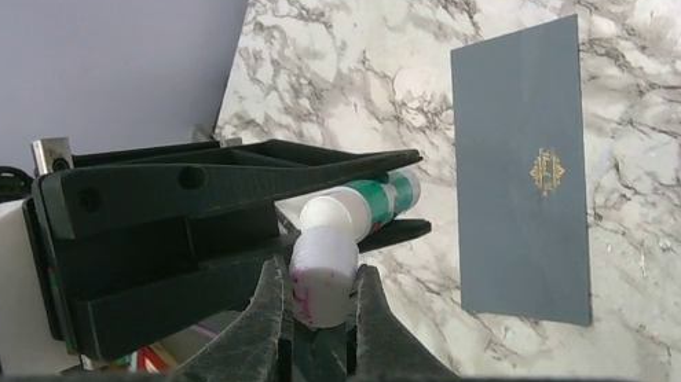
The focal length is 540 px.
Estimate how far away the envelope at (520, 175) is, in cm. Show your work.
Real size: about 22.0 cm
Edges: (514, 33), (527, 317)
Apparent size = sqrt((527 - 514)^2 + (317 - 33)^2) = 284 px
Distance from the camera = focal length * real size / apparent size = 540 * 22.0 / 284 = 41.8 cm
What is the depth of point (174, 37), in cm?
72.5
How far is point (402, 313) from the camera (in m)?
0.514
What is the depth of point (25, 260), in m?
0.176
